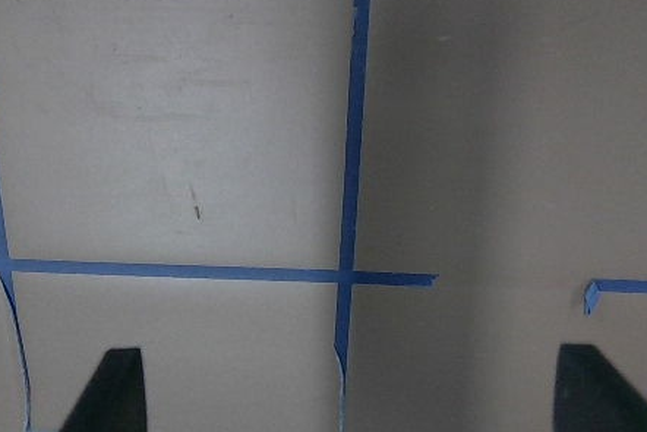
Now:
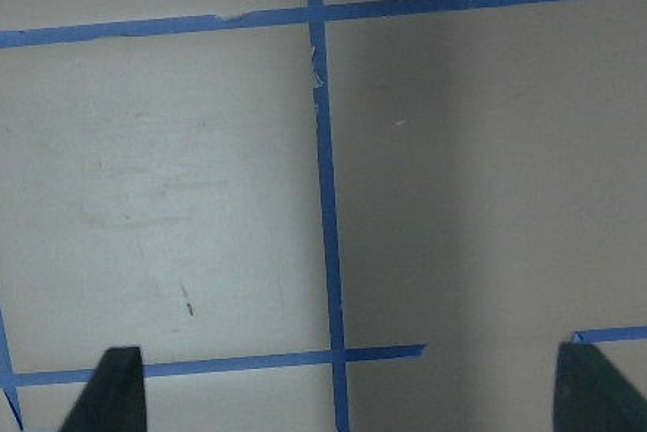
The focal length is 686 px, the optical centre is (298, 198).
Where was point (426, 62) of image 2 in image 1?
out of view
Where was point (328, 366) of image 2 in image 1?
[334, 286]
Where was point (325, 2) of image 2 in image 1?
out of view
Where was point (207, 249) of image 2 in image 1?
[221, 152]
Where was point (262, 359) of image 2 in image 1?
[267, 271]
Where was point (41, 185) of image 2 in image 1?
[50, 64]
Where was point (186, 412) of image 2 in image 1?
[183, 315]
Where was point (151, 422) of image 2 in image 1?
[147, 321]
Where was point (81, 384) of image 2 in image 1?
[78, 276]
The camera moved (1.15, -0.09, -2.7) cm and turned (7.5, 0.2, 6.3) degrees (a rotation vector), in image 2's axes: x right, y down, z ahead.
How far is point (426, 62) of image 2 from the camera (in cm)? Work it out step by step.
In image 1: out of view, so can't triangulate
Estimated depth: about 44.2 cm
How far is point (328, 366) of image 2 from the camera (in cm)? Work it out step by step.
In image 1: (334, 286)
Lens distortion: small
With the camera's turn undone = (334, 286) rotated by (-7.5, -0.2, -6.3) degrees = (347, 375)
Disparity in x = 347 - 328 = 19 px
Pixels from centre = 347 - 298 = 49 px
Depth = (focal length * move right - pixels from centre * move ahead) / disparity = (686 * 1.15 - 49 * (-2.7)) / 19 = (788.9 - (-132.3)) / 19 = 921.2 / 19 = 48.5 cm
